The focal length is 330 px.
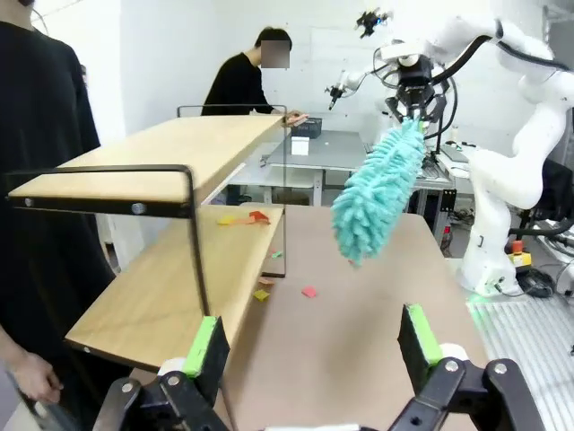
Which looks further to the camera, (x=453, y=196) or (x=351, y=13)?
(x=351, y=13)

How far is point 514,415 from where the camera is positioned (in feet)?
0.199

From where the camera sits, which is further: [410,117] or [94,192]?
[410,117]

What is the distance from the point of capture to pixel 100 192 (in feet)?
0.682

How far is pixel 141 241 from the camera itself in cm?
178.8

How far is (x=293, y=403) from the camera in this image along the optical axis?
1.360 ft

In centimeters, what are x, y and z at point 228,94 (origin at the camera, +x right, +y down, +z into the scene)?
(-34.5, -71.8, 174.7)

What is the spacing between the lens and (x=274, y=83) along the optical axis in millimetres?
3123

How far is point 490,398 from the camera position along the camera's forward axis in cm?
7.6

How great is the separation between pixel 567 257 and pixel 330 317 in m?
0.881

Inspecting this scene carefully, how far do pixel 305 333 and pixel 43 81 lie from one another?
65.4 centimetres

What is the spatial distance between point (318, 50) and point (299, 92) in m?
0.486

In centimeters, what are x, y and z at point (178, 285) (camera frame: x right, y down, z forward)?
(-14.4, 8.5, 40.3)

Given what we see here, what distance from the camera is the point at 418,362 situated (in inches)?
4.11

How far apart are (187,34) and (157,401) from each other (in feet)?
9.034

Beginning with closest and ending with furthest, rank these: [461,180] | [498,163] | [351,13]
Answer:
[498,163]
[461,180]
[351,13]

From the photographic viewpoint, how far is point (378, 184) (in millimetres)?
376

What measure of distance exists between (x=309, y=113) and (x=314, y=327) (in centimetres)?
296.7

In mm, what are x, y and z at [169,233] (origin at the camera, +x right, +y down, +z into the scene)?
(-204, 21, 530)

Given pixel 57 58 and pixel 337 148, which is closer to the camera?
pixel 57 58

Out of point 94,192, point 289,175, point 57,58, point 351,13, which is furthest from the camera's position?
point 351,13

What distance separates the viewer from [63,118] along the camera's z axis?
47.8cm

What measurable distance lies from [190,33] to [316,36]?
4.144 feet
